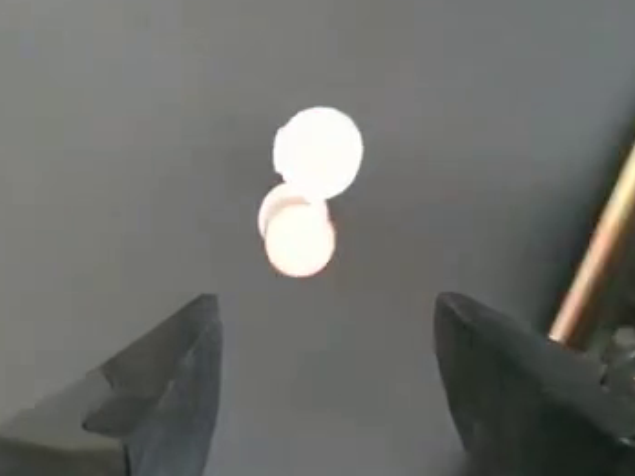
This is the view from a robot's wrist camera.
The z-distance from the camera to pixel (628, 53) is 253 mm.
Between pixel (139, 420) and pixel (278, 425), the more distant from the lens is pixel (278, 425).
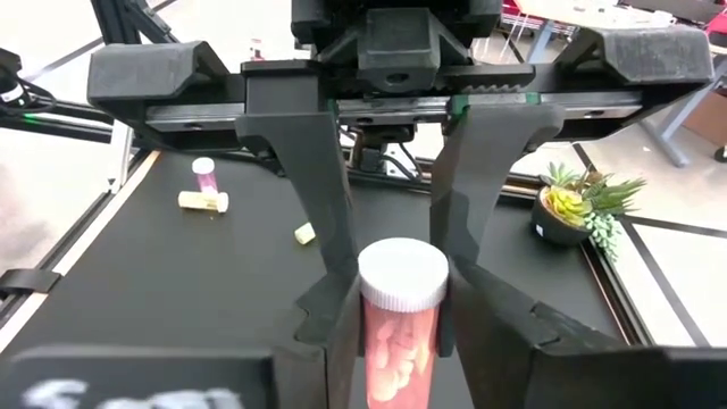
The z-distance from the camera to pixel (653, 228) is 2043 mm.
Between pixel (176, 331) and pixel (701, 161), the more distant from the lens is pixel (701, 161).
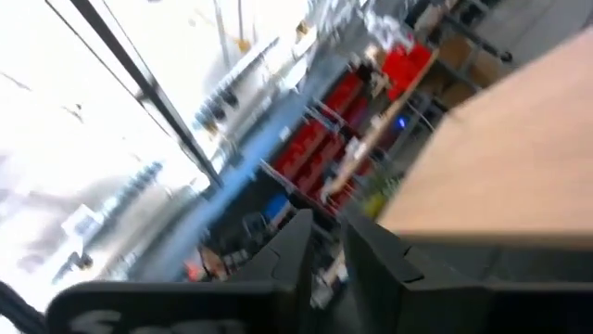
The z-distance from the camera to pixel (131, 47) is 1667 mm.
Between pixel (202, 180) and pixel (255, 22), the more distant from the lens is pixel (202, 180).
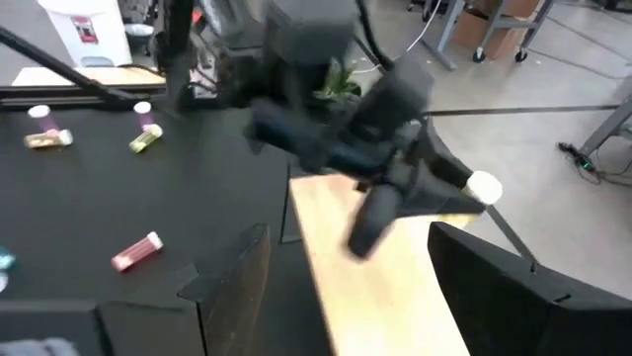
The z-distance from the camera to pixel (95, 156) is 596 mm.
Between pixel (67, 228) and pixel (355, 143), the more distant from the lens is pixel (67, 228).
